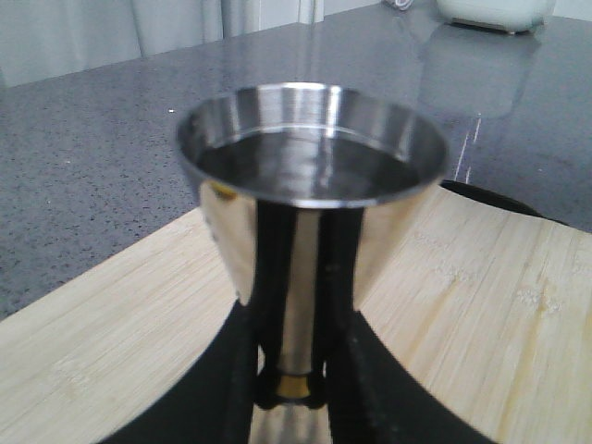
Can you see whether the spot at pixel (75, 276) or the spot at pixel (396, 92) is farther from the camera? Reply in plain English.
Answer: In this photo, of the spot at pixel (75, 276) and the spot at pixel (396, 92), the more distant one is the spot at pixel (396, 92).
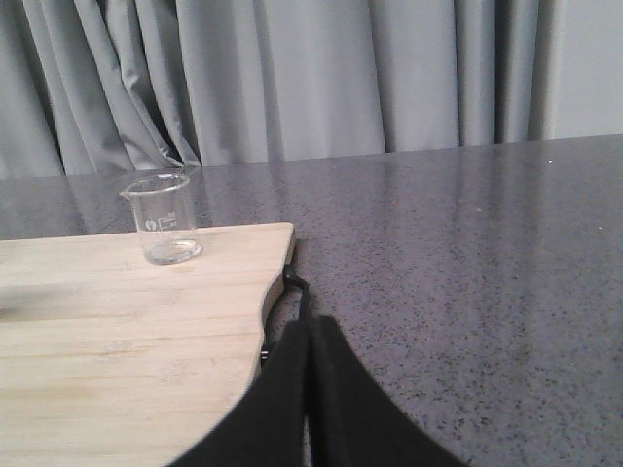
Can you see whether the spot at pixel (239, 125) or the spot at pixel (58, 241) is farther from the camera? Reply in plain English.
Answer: In this photo, of the spot at pixel (239, 125) and the spot at pixel (58, 241), the more distant one is the spot at pixel (239, 125).
